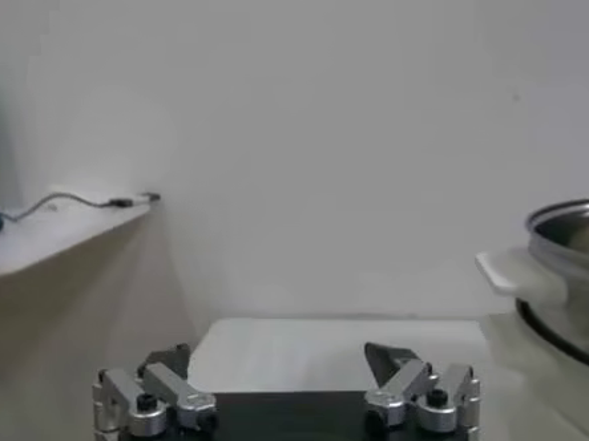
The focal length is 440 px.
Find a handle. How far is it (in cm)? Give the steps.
Pixel: (519, 276)
Edge pixels: (476, 262), (565, 285)
Size in pixels = sqrt((565 - 476)^2 + (285 - 262)^2) = 92 px
True size ≈ 6.9 cm
Distance = focal length * true size / size in pixels = 440 * 6.9 / 92 = 33.0 cm
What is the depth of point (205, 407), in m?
0.155
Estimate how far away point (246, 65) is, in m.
0.660
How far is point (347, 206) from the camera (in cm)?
68.0
